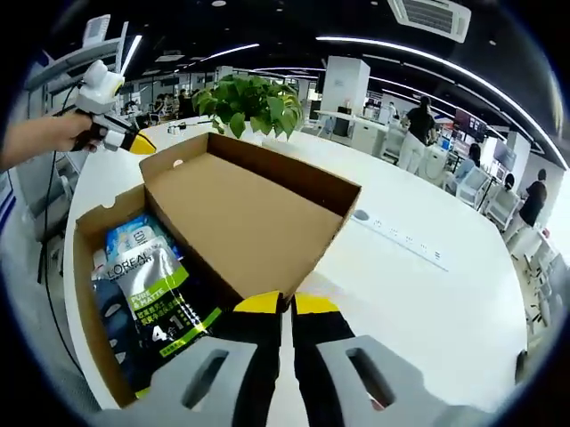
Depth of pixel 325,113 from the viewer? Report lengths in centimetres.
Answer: about 323.3 cm
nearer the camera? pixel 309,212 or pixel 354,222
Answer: pixel 309,212
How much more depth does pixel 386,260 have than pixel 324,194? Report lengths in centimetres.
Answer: about 7.7 cm
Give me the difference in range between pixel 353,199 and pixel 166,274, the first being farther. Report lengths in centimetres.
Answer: about 4.4 cm
